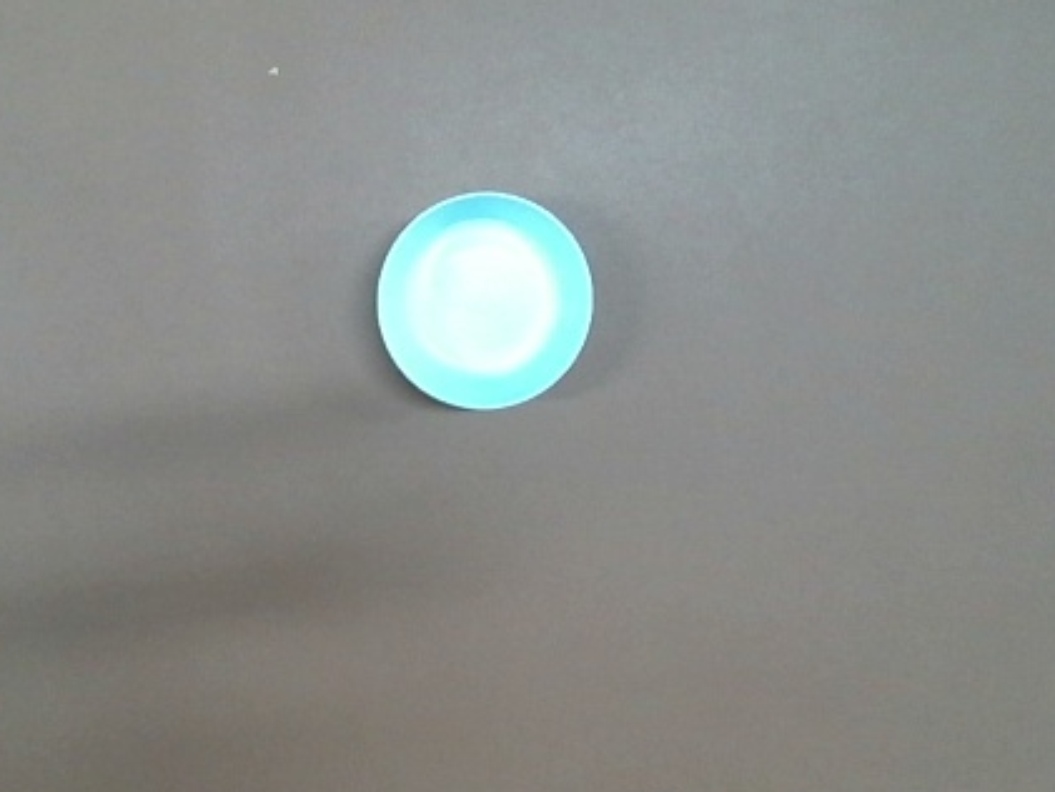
Width of the blue bowl please. Reply in plain English. -> Around 128 millimeters across.
what is distance of the blue bowl to the camera
Reply in plain English. -> 584 millimeters from the camera.
